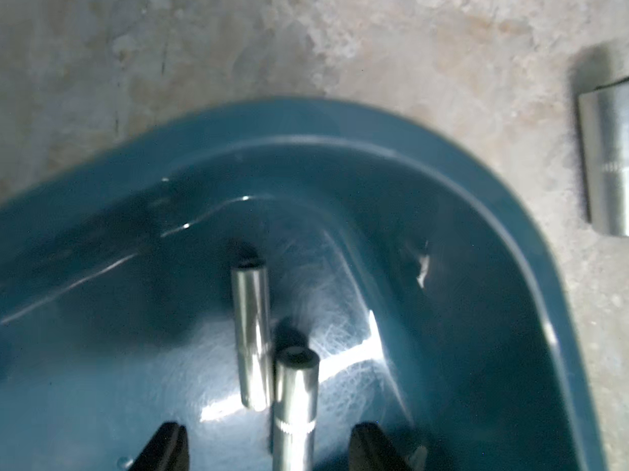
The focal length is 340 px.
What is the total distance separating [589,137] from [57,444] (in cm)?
21.6

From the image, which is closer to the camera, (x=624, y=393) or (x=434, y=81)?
(x=434, y=81)

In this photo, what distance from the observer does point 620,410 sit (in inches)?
6.41

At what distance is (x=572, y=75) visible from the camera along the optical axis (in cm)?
13.1

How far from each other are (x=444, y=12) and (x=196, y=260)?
11.1cm

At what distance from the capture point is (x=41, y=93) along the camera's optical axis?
96mm

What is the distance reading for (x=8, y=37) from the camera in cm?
9.1

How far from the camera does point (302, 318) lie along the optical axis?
125mm

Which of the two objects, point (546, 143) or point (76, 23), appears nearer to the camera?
point (76, 23)

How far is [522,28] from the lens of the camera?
124 millimetres

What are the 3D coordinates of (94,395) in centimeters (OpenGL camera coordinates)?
(-8.0, -5.5, -11.2)

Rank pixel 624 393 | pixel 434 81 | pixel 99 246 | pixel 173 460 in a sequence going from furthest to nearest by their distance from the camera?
1. pixel 624 393
2. pixel 434 81
3. pixel 99 246
4. pixel 173 460

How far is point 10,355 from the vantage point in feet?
0.336

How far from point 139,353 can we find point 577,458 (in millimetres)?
129

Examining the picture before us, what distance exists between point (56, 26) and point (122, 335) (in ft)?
0.307

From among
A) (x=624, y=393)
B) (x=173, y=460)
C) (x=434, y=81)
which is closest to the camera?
(x=173, y=460)

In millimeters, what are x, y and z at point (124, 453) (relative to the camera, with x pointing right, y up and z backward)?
(-73, -78, -119)

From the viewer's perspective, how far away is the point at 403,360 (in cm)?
13.6

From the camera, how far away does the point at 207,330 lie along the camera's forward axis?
118mm

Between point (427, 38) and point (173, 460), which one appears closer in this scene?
point (173, 460)

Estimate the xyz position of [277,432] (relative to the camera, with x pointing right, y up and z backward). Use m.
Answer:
(-0.014, -0.068, -0.122)

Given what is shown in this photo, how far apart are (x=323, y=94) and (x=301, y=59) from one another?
1.3 cm

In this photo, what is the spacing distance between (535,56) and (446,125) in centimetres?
3.5
